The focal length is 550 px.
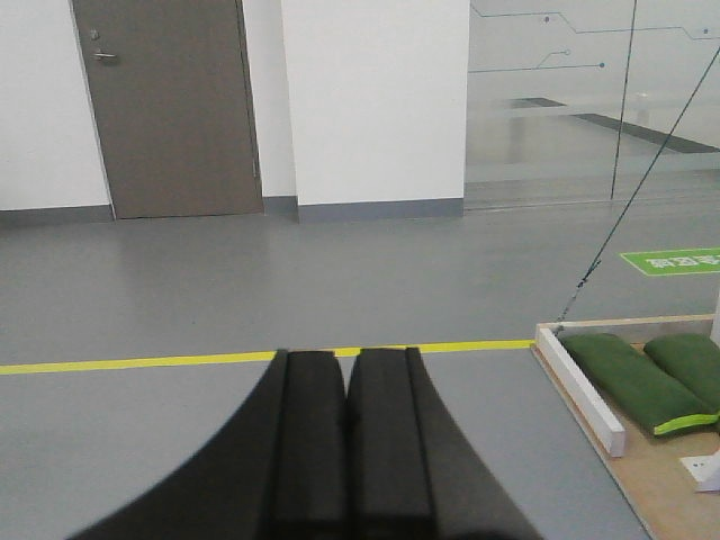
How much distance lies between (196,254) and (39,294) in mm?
705

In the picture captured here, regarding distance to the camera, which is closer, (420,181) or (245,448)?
(245,448)

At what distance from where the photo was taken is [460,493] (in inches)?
3.29

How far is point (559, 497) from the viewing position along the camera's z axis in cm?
125.4

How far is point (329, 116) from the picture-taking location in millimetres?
3026

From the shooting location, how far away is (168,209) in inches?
135.52

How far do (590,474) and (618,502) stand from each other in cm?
9.0

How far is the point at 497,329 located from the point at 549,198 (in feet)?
5.28

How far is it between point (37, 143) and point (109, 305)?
151.9cm

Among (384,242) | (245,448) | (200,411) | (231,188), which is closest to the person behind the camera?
(245,448)

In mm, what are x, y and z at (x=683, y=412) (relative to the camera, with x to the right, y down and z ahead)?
(839, 415, 1386)

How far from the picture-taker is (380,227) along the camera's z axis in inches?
120.43

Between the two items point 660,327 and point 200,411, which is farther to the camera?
point 660,327

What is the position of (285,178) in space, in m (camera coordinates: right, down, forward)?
(-0.361, -0.404, 3.374)

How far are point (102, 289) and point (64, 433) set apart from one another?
102.1 centimetres

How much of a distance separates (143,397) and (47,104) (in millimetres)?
2251

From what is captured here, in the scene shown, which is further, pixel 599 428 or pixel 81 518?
pixel 599 428

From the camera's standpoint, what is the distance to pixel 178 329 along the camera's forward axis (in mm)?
2098

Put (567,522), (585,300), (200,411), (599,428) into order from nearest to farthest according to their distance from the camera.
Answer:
(567,522)
(599,428)
(200,411)
(585,300)

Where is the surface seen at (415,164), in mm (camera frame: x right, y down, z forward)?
(398, -450, 3123)

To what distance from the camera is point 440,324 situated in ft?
6.64

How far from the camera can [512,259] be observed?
8.434 ft

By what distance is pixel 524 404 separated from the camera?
157.0 centimetres
